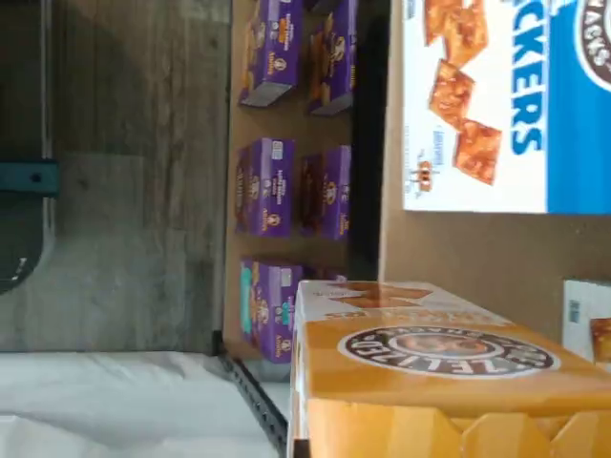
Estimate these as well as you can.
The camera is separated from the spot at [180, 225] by 104.1 centimeters.
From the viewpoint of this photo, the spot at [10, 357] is 95.0 centimeters away.
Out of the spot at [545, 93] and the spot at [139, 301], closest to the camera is the spot at [545, 93].
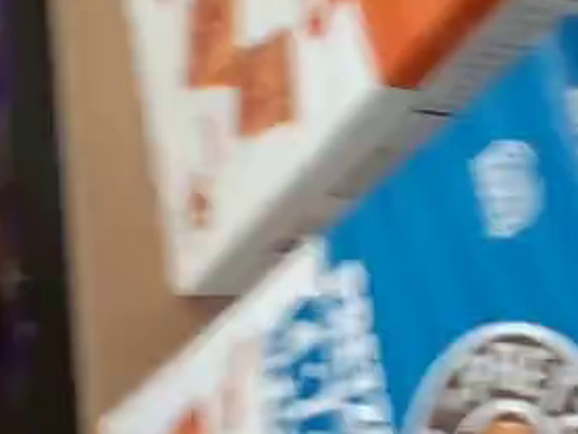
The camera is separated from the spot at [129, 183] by 42.8 centimeters.
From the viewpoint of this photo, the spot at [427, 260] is 24.4 centimeters away.
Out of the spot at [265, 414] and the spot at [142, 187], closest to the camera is the spot at [265, 414].
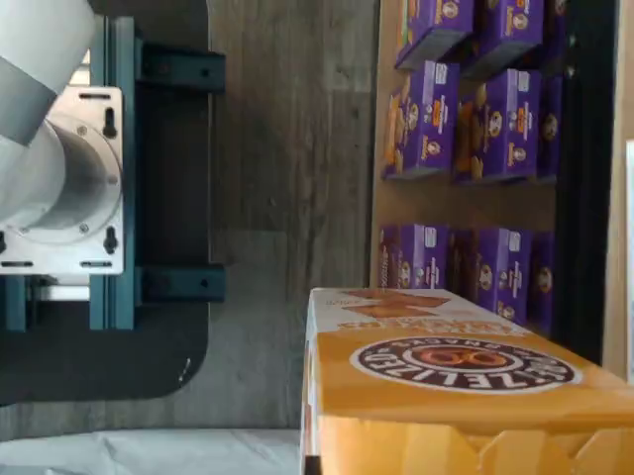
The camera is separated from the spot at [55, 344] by 67.9 centimeters.
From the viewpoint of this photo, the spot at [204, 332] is 70.5 centimeters away.
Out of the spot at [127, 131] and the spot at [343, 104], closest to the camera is the spot at [127, 131].
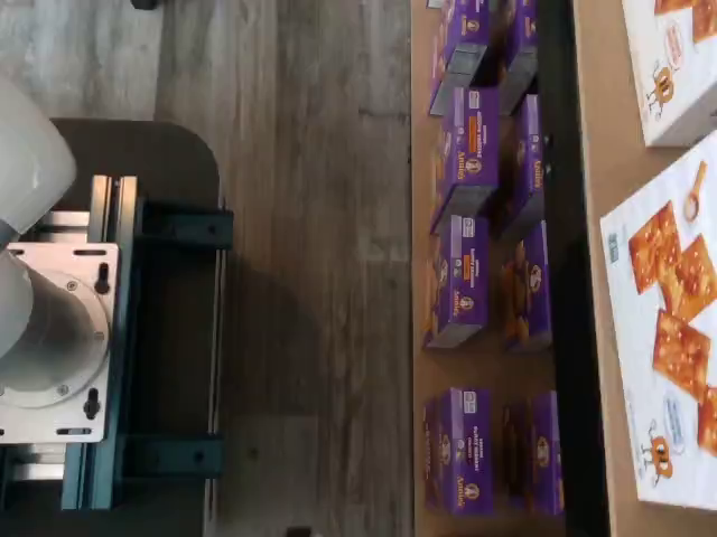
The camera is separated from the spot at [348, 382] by 105.8 centimeters.
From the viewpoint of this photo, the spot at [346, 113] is 118.6 centimeters away.
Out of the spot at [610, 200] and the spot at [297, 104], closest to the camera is the spot at [610, 200].
